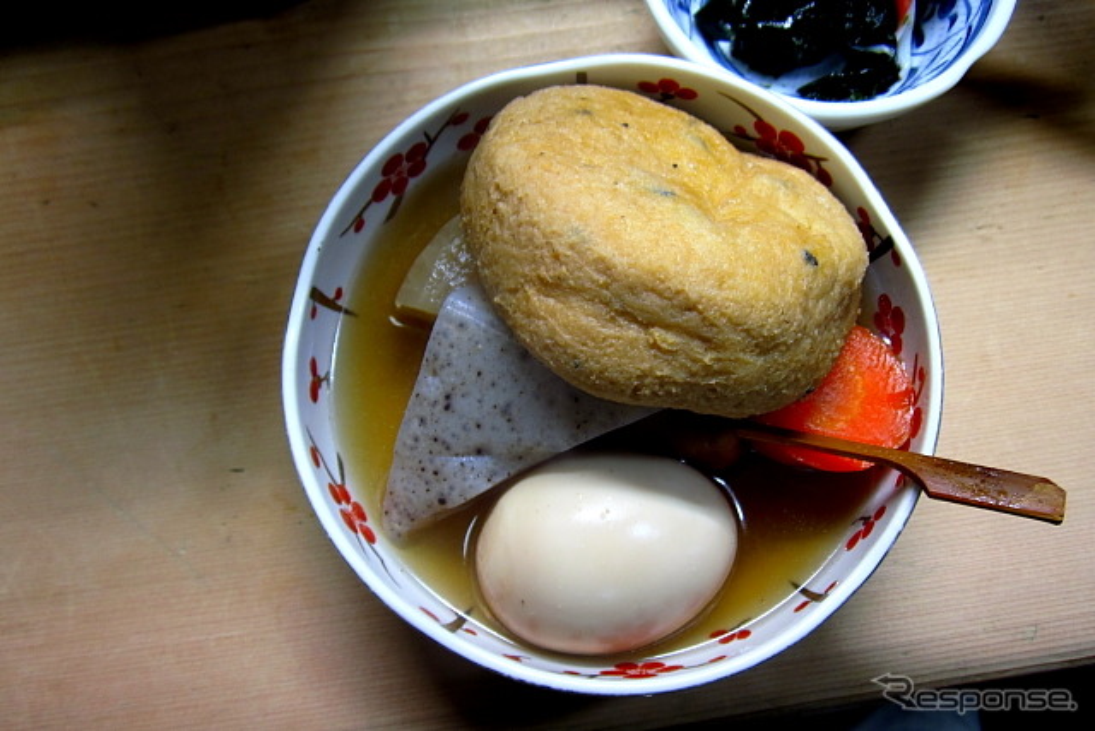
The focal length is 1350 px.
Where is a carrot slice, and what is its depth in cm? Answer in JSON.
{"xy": [849, 404], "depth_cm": 30.2}
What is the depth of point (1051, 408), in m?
0.334
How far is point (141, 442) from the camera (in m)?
0.336
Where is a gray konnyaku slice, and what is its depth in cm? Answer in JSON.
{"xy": [483, 416], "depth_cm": 30.4}
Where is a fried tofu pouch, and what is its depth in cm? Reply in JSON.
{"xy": [659, 254], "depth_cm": 26.2}
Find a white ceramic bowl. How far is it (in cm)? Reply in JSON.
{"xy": [360, 250], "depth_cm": 31.3}
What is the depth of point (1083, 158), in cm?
33.9
